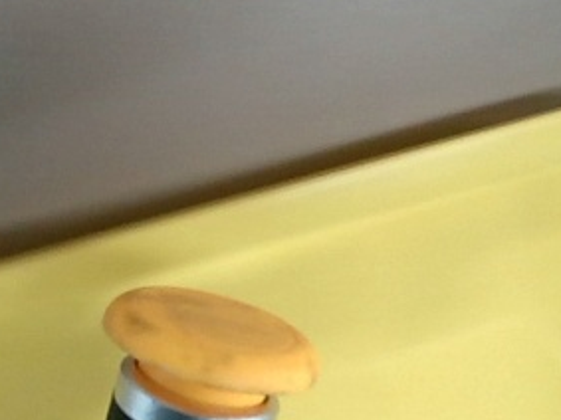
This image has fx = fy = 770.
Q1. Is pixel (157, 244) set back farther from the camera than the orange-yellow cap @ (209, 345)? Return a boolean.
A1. True

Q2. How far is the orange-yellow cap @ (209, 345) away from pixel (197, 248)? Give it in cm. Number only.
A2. 8.2

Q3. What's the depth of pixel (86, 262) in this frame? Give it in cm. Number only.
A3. 20.2

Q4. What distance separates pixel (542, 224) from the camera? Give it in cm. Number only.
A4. 25.1

